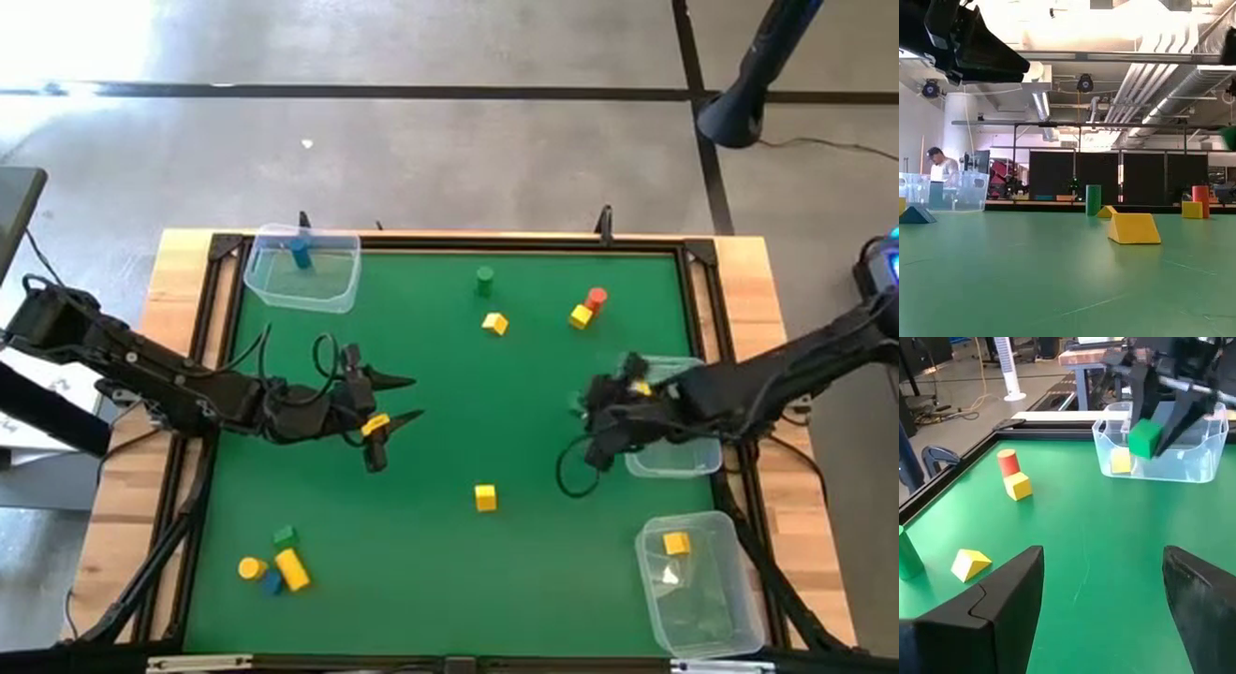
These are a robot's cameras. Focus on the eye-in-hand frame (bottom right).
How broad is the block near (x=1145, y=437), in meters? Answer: 0.032 meters
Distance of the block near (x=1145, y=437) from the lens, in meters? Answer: The camera is 0.327 meters from the block near (x=1145, y=437).
